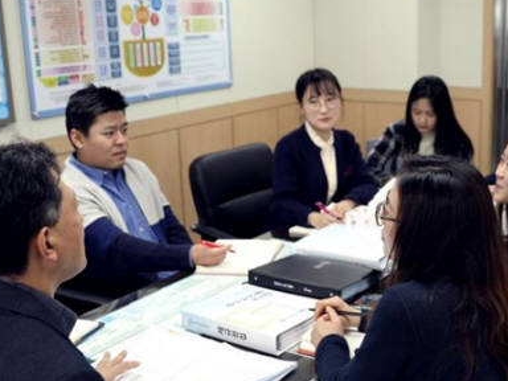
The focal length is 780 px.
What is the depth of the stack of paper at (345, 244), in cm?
241.7
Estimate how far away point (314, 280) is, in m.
2.14
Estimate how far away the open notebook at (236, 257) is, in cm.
243.9
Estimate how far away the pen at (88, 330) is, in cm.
190.1
